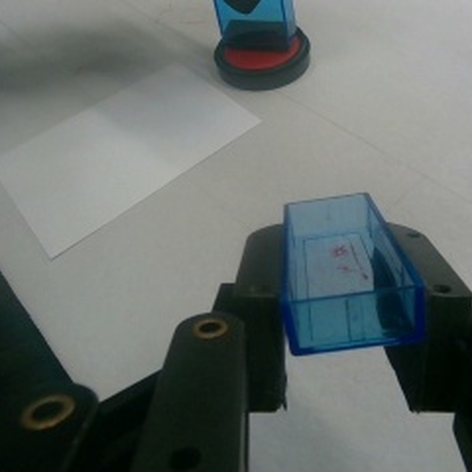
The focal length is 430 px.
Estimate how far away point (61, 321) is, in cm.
20.6
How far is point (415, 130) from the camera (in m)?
0.262
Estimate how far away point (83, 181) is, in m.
0.260
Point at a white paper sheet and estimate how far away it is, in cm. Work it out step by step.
Pixel: (91, 168)
Edges: (20, 211), (211, 87)
Size in pixels = sqrt((211 - 20)**2 + (211 - 87)**2) = 228 px
Actual size ~ 14.7 cm
Distance = focal length * actual size / size in pixels = 430 * 14.7 / 228 = 27.7 cm
